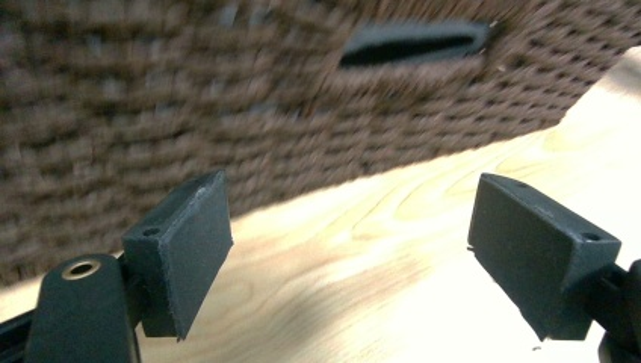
Can you tell if the spot at pixel (260, 285) is closer to the camera than the basket at (229, 99)? Return JSON.
=> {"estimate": false}
Depth comparison between the spot at pixel (50, 161) and the spot at pixel (195, 168): which is farther? Return JSON.
=> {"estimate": "spot at pixel (195, 168)"}
Is the spot at pixel (216, 150) at less than 30 centimeters from the camera? Return JSON.
=> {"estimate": true}
I want to know how far the spot at pixel (298, 336) is from the camera. (in cm) Return JSON.
=> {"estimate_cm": 12.9}
If you measured from the camera, would the spot at pixel (301, 136) or the spot at pixel (236, 26) be closer? Return JSON.
=> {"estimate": "spot at pixel (236, 26)"}
